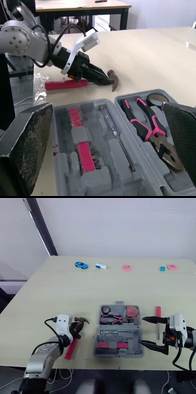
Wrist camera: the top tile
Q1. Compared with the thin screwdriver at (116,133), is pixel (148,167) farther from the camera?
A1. nope

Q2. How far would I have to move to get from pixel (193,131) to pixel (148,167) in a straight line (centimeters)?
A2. 16.1 centimeters

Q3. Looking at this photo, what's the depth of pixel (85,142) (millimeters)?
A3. 243 millimeters

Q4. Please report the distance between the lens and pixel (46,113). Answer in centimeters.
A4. 9.0 centimeters

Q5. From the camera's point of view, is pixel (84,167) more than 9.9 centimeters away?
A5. yep

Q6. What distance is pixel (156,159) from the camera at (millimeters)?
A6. 224 millimeters

